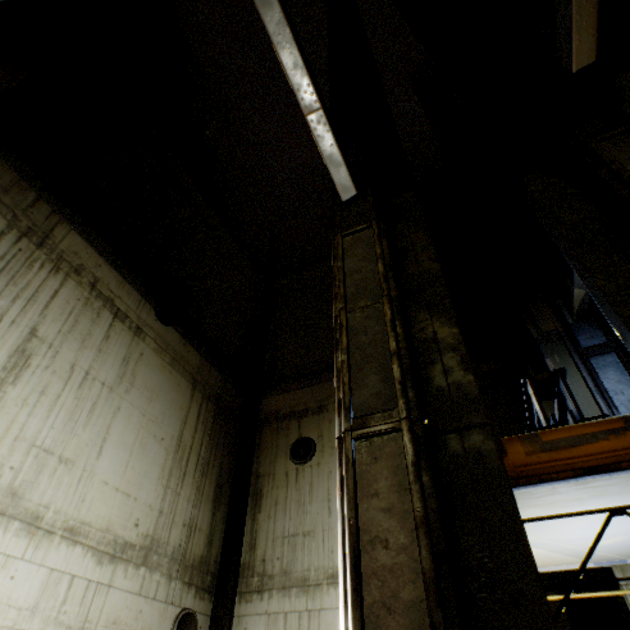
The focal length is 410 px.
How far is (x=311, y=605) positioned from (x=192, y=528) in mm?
3231

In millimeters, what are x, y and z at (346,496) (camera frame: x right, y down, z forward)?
(238, 1374, 3037)

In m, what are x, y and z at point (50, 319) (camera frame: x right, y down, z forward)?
(-5.05, 0.10, 7.90)

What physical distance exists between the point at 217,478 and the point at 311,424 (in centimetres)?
300

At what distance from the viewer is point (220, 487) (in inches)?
433

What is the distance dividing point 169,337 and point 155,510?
4.27 m

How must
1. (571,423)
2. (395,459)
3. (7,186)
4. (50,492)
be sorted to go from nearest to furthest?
(395,459) < (571,423) < (50,492) < (7,186)

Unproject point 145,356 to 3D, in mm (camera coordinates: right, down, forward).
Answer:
(-4095, 1025, 9917)

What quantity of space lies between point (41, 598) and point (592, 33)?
34.8 feet

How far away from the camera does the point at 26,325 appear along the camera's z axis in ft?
24.3

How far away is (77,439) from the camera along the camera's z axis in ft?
25.0

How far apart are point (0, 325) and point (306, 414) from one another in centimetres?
787

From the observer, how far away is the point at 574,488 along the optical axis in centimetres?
342

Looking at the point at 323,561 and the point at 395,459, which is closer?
the point at 395,459

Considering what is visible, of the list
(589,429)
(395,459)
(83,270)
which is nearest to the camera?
(395,459)

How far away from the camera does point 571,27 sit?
4622 mm

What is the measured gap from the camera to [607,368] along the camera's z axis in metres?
6.90

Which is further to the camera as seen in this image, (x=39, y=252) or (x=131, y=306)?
(x=131, y=306)

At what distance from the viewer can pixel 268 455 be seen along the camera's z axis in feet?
39.0

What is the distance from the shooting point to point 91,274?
9.18 m

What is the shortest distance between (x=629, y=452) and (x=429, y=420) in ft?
5.00

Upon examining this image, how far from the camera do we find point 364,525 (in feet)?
9.49

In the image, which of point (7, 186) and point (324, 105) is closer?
point (324, 105)
